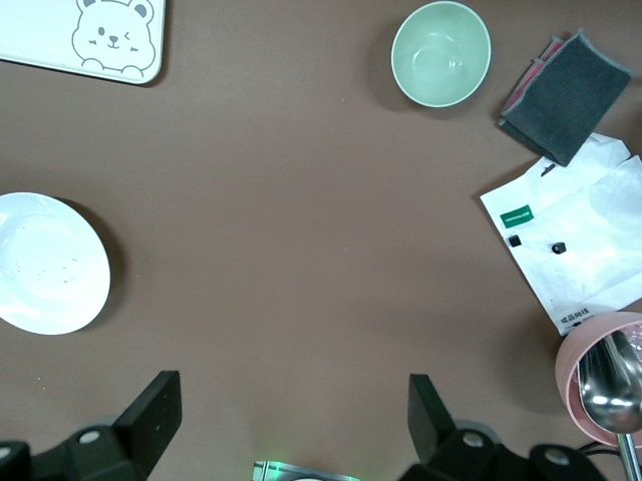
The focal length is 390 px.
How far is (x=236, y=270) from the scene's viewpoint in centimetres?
59.6

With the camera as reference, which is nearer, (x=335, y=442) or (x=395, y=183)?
(x=395, y=183)

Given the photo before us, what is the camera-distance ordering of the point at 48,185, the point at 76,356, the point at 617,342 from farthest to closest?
the point at 76,356 > the point at 48,185 > the point at 617,342

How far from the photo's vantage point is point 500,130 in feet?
1.74

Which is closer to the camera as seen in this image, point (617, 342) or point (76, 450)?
point (76, 450)

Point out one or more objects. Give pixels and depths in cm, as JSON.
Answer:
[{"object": "white plate", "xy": [44, 263], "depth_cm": 59.8}]

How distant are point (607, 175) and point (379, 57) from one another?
1.163 ft

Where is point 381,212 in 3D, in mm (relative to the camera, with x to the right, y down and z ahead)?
(84, -42, 565)

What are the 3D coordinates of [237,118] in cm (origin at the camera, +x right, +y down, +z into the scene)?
(-12.1, -17.3, 54.3)

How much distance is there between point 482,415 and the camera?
2.089 ft

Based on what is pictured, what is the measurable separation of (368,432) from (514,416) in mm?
241

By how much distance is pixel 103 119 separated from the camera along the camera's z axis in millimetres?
552

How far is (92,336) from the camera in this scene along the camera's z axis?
0.64 metres

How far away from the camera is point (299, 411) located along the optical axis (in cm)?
64.9

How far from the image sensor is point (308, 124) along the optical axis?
541mm

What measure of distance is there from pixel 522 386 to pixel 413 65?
1.704 ft

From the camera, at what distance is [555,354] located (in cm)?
60.5

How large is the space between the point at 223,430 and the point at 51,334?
31.6 cm
